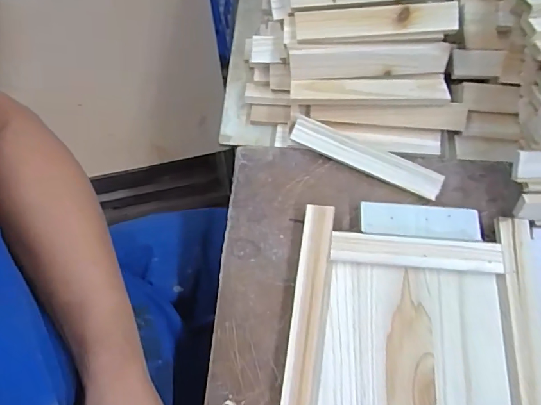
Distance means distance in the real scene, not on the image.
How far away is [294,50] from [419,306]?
0.272 m

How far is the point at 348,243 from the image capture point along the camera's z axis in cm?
38.8

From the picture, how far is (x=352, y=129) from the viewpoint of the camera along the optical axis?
429 mm

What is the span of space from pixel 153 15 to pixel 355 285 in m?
0.885

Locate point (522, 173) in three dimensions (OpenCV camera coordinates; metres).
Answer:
(0.222, -0.026, 0.363)

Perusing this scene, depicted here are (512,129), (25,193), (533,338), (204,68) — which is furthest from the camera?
(204,68)

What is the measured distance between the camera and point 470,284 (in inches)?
15.06

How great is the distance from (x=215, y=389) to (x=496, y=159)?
0.360 meters

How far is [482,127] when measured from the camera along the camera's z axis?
0.429 meters

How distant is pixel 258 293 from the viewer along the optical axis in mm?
398

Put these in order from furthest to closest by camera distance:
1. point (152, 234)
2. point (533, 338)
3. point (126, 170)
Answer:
point (126, 170), point (152, 234), point (533, 338)

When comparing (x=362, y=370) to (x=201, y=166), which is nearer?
(x=362, y=370)

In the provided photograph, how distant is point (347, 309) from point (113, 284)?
204mm

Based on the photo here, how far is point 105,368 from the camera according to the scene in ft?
0.959

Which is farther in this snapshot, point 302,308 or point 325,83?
point 325,83

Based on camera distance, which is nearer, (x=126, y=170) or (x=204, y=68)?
(x=126, y=170)

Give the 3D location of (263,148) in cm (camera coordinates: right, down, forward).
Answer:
(-0.8, -5.7, 44.3)

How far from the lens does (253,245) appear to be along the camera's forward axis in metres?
0.412

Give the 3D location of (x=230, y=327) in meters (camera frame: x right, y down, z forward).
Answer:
(-0.038, 0.118, 0.389)

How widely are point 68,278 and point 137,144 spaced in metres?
0.521

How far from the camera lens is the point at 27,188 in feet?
1.042

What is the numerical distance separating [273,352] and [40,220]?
22.7 cm

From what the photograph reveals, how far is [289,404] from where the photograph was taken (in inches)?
13.93
